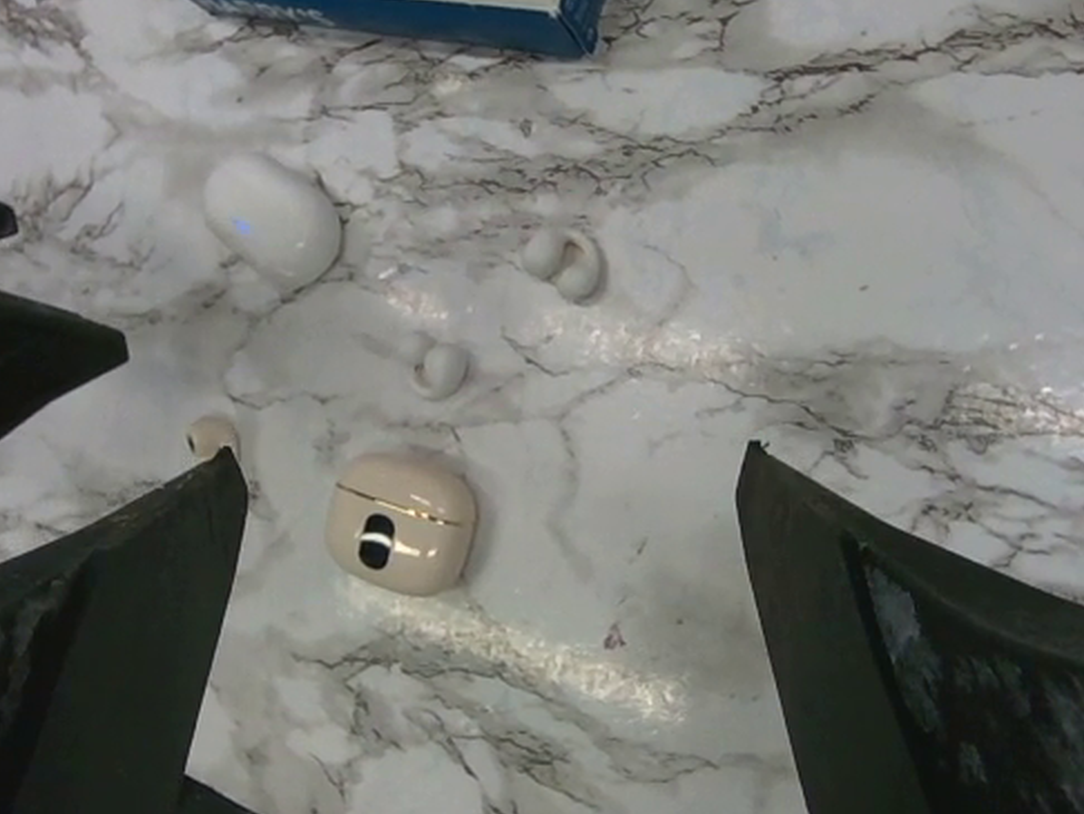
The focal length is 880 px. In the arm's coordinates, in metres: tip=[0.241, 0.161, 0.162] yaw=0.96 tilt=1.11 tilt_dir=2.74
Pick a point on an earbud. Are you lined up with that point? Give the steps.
Earbud: at (565, 259)
Going straight down, the gripper lands at: (685, 502)
Gap right in the picture ≈ -0.037 m
Gap up in the picture ≈ 0.085 m
Picture right, in the arm's axes = (cos(yaw), sin(yaw)) = (cos(0.96), sin(0.96)) = (0.574, 0.819)
Picture up, in the arm's axes = (-sin(yaw), cos(yaw)) = (-0.819, 0.574)
Move = gap right * picture right + gap up * picture up = -0.037 * (0.574, 0.819) + 0.085 * (-0.819, 0.574) = (-0.091, 0.018) m
New position = tip + move = (0.241, 0.161) + (-0.091, 0.018) = (0.150, 0.179) m
Length of the move = sqrt((-0.091)^2 + 0.018^2) = 0.093 m
Lined up (within 0.02 m)? 0.093 >= 0.02, so no
